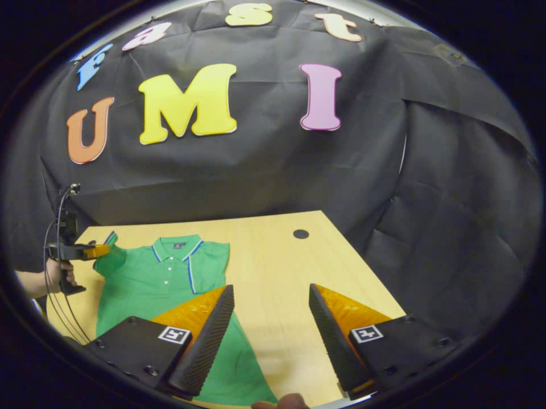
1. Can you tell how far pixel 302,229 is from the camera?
Its depth is about 25.0 inches.
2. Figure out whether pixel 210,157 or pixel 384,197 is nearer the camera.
Pretty sure it's pixel 210,157.
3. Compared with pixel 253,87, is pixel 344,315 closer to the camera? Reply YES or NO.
YES.
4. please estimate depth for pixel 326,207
29.0 inches, roughly.
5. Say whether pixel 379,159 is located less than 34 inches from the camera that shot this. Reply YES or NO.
YES.
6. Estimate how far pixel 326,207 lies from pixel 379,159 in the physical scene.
Roughly 12.8 inches.
